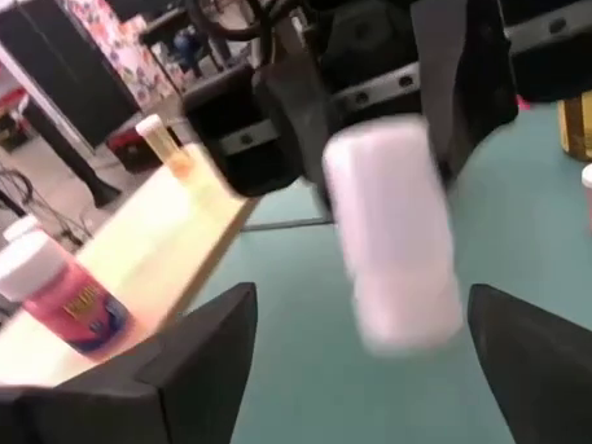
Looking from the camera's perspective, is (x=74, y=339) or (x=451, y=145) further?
(x=74, y=339)

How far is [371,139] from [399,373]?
26.6 centimetres

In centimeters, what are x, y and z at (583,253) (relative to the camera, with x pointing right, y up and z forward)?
(24.2, -2.6, 33.4)

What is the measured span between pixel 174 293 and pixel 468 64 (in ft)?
0.763

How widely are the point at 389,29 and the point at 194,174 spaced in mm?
314

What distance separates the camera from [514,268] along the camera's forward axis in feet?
1.163

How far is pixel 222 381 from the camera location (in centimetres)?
8.1

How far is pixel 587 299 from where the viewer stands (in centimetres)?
30.2

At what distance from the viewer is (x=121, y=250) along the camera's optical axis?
1.271ft

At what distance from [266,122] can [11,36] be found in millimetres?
4921

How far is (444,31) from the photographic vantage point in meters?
0.146

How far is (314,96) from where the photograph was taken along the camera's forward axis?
0.165 metres

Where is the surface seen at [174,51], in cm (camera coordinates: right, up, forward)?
(-118.8, 168.2, 422.8)

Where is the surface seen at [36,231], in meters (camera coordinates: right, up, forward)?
(-0.153, -0.005, 0.259)

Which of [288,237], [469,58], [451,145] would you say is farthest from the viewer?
[288,237]

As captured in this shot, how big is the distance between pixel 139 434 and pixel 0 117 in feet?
17.424

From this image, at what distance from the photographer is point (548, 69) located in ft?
0.555

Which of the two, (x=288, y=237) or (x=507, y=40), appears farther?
(x=288, y=237)

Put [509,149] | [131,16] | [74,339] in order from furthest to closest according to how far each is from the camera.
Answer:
[131,16]
[509,149]
[74,339]

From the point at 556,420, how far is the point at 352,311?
341mm

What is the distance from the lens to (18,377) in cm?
30.3

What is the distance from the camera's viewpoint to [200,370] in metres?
0.071

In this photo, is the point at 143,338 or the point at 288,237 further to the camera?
the point at 288,237
